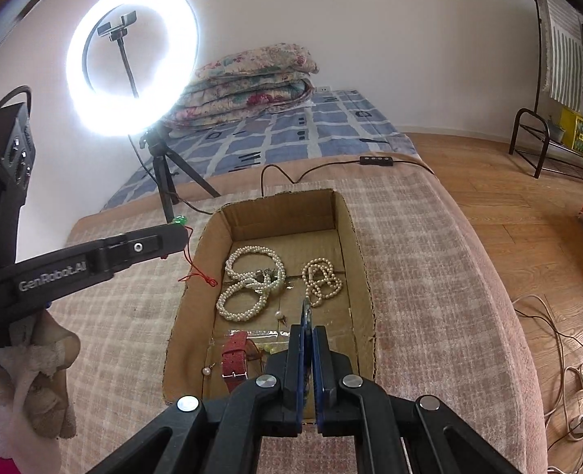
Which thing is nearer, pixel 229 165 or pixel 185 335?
pixel 185 335

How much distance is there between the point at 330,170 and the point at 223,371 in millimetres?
418

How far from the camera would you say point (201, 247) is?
0.928 ft

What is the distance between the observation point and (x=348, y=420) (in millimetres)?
58

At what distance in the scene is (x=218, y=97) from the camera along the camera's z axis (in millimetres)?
962

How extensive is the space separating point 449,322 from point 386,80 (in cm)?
155.0

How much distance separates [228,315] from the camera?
10.42 inches

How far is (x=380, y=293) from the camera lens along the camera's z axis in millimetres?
260

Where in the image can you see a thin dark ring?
[306, 308]

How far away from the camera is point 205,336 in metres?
0.241

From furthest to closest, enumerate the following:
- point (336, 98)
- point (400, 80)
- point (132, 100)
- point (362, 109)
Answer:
1. point (400, 80)
2. point (336, 98)
3. point (362, 109)
4. point (132, 100)

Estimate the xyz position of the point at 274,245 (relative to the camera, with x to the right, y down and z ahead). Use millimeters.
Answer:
(-23, 11, 341)

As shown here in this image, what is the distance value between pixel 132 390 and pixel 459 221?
50.7 centimetres

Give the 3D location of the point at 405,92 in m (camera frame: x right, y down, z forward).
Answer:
(0.700, -0.942, 1.285)

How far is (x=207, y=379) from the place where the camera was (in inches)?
8.35

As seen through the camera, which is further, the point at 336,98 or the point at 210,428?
the point at 336,98

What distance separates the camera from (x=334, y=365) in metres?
0.084

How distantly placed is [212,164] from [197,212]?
27.9cm
